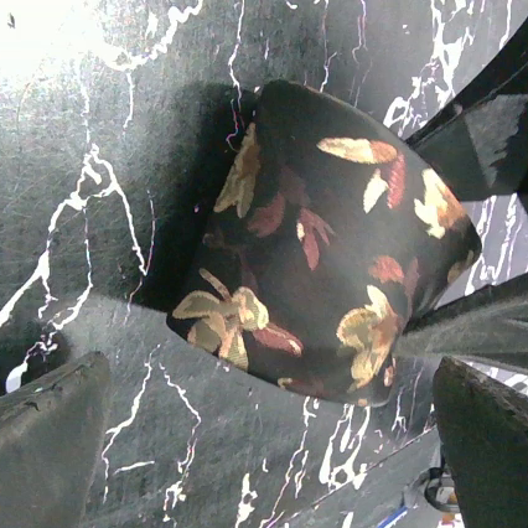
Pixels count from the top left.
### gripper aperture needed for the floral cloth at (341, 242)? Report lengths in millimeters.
Roughly 74 mm.

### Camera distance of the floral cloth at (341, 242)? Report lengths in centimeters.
Roughly 14.6 cm.

